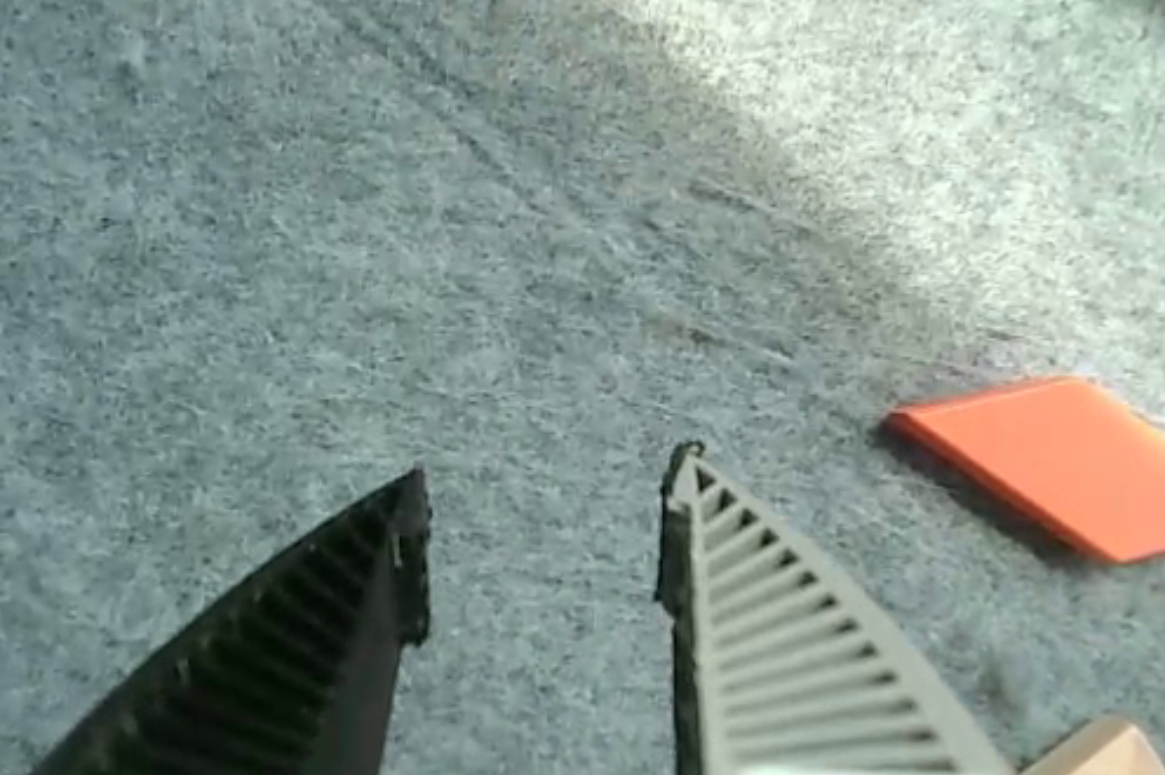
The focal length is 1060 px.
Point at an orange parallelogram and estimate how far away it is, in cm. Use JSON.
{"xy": [1062, 466], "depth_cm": 19.1}
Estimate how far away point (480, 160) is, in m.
0.190
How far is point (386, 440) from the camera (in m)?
0.185
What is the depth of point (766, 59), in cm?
19.8
